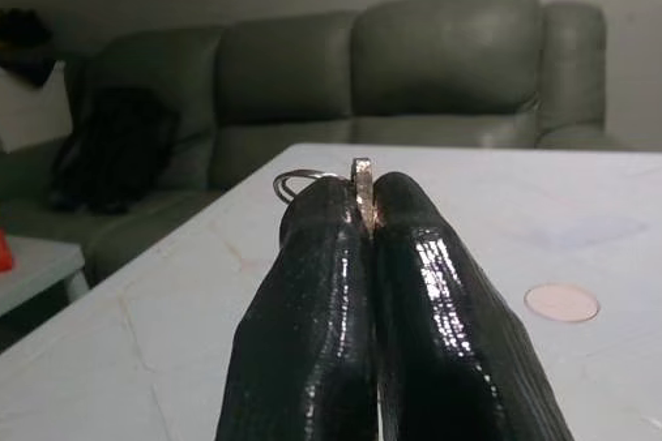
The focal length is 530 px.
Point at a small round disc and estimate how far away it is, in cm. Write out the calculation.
Pixel: (562, 304)
Edges: (525, 303), (597, 303)
Span in the image = 597 − 525 = 72 px
Actual span ≈ 4.9 cm
Depth = focal length × actual span ÷ span in the image = 530 × 4.9 ÷ 72 = 36.1 cm
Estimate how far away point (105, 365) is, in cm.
36.0
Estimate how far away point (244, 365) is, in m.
0.060
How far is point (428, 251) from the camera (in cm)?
7.1
